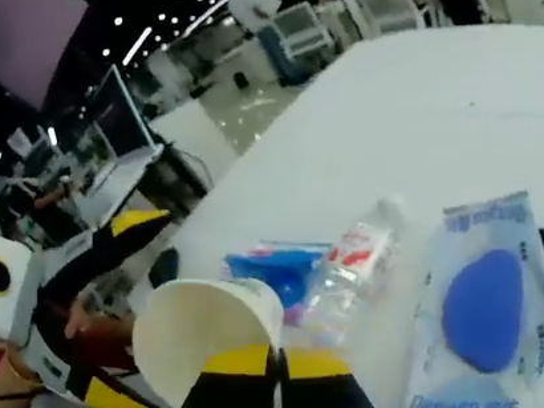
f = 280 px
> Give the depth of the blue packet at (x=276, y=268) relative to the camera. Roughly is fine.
The camera is separated from the blue packet at (x=276, y=268) by 13 in.
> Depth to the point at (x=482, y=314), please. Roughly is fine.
Along the camera's viewing axis, the point at (x=482, y=314) is 7 in out.
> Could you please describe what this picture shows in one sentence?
A black and yellow gripper is at a paper cup by a white table that holds a clear plastic bottle and some blue and white packets, with a busy indoor hall in the background.
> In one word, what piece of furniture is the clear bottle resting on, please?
Table
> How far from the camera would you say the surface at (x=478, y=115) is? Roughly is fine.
Looking through the camera, the surface at (x=478, y=115) is about 14 in away.
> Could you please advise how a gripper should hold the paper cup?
Grip it gently so that its thin wall isn't crushed.
